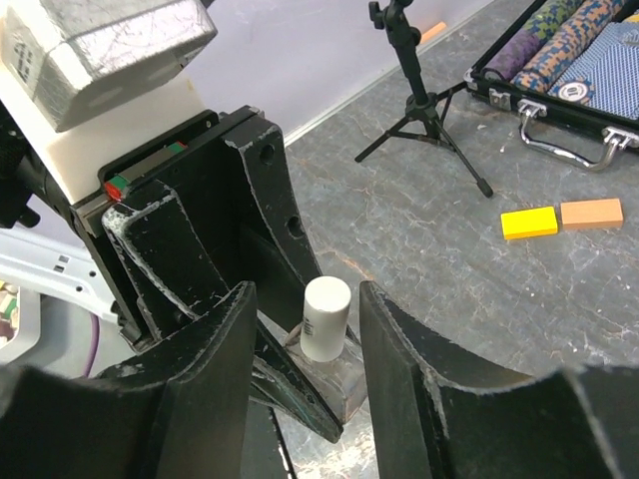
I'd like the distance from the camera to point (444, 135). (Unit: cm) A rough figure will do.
50 centimetres
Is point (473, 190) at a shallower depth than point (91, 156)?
no
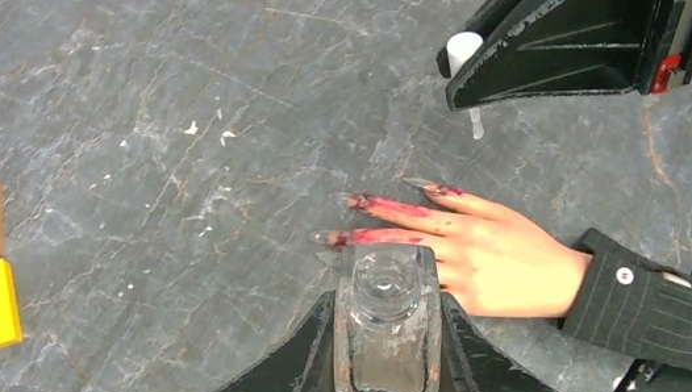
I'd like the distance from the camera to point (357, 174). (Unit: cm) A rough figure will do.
42 centimetres
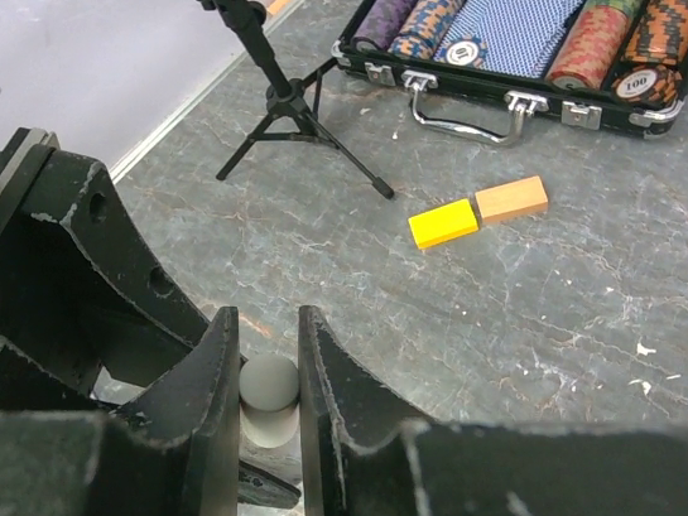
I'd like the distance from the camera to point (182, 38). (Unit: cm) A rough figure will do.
65 centimetres
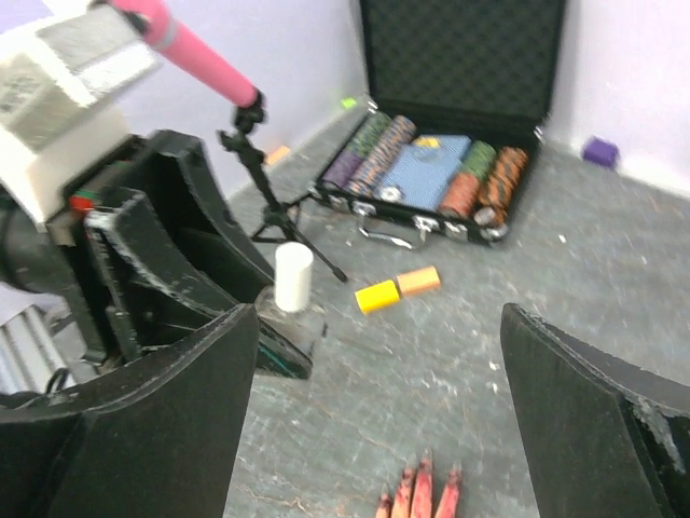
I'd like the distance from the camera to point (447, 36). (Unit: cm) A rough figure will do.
66 centimetres
